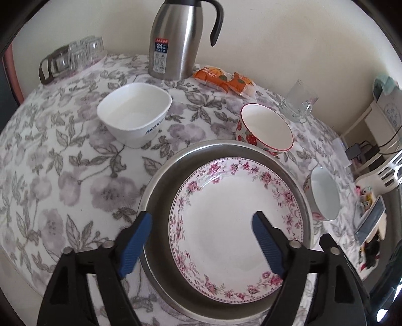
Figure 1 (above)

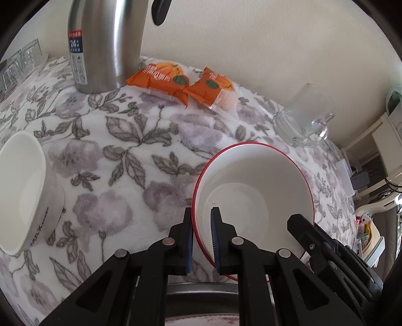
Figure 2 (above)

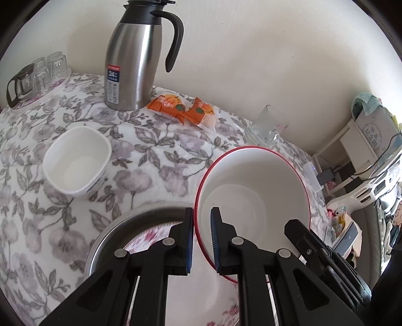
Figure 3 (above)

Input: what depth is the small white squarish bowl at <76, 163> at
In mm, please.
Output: 214
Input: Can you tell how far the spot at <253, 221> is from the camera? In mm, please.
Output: 162
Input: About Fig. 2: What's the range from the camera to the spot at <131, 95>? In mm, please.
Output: 199
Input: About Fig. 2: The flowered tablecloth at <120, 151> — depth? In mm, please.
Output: 157
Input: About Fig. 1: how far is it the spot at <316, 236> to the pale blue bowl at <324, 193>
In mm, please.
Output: 93
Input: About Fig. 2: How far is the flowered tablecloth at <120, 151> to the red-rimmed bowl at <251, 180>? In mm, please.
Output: 149
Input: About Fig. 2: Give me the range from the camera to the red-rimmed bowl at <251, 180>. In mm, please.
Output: 160
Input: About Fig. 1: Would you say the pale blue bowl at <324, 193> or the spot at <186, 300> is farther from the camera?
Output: pale blue bowl at <324, 193>
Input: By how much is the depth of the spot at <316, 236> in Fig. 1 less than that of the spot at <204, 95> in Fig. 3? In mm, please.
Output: 225
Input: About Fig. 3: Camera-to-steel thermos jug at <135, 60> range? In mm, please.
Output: 226
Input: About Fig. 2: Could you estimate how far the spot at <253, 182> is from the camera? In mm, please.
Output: 161
